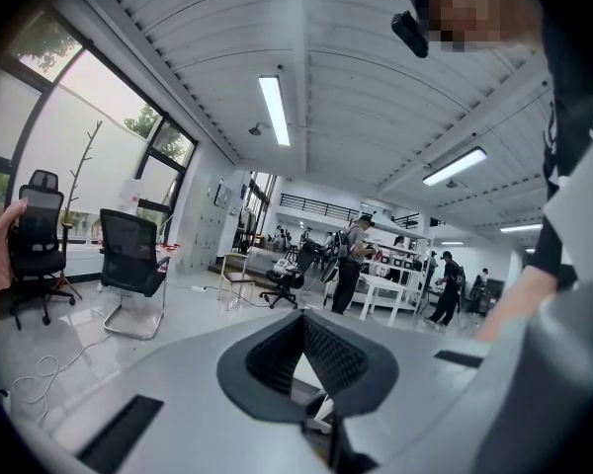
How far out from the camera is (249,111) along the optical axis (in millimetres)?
1926

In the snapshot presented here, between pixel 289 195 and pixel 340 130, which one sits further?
pixel 289 195

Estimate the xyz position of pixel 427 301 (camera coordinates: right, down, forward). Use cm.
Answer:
(336.2, 166.9, 292.4)

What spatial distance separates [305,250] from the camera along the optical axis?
2.546 metres

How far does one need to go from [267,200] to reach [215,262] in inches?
87.35

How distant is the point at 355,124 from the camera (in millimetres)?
1810

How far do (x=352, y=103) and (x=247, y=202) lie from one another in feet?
11.709

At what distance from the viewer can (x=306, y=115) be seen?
186.1cm

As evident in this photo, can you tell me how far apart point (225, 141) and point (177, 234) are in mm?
2251

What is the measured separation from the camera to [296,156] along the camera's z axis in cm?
306.7

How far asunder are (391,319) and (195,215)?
12.295ft

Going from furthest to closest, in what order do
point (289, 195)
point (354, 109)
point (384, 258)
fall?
point (289, 195) > point (384, 258) > point (354, 109)

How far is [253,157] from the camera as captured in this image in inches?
137.40

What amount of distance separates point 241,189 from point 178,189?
1934 millimetres

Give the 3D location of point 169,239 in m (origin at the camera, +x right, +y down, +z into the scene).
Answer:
(-2.513, 0.048, 2.441)

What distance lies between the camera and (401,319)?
96.09 inches

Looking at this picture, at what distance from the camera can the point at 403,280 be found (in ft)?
11.471

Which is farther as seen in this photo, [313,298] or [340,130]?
[313,298]

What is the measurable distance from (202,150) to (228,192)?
1040mm

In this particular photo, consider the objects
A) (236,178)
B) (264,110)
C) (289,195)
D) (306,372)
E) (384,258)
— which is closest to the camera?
(306,372)

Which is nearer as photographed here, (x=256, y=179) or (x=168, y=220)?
(x=168, y=220)

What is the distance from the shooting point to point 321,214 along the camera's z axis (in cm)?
416.5

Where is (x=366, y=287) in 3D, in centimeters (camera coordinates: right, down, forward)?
(174.3, 127.8, 343.2)
